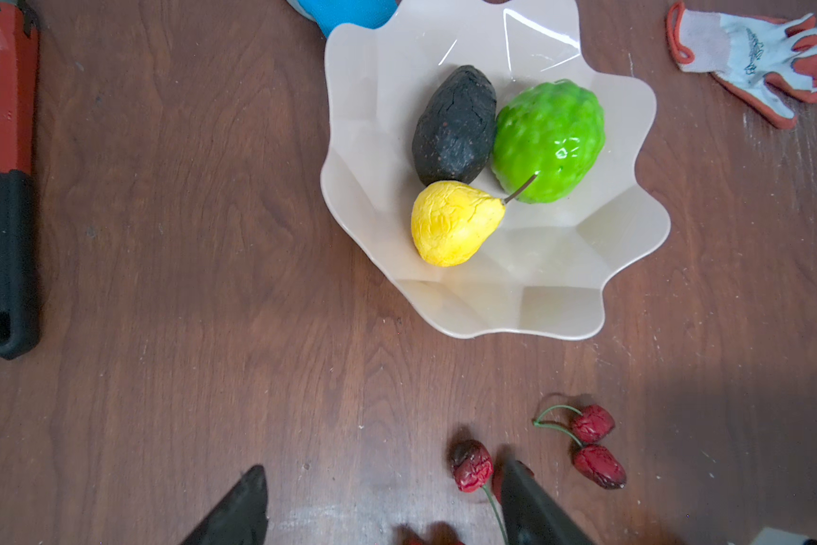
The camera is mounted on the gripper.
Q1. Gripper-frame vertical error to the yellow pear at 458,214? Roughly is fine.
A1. Up: 4 cm.

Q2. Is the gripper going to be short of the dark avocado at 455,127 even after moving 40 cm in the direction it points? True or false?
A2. False.

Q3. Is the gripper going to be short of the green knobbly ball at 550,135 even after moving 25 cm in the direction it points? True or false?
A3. False.

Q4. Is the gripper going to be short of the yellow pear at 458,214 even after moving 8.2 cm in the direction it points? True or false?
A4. True.

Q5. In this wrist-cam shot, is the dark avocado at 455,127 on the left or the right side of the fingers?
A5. Right.

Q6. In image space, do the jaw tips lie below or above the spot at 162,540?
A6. Above.

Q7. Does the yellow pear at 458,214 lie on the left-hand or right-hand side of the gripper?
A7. Right.

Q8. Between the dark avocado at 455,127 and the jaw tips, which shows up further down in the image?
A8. The jaw tips.

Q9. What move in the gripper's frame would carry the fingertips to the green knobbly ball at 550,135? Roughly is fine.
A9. Right: 11 cm / up: 8 cm / forward: 17 cm.

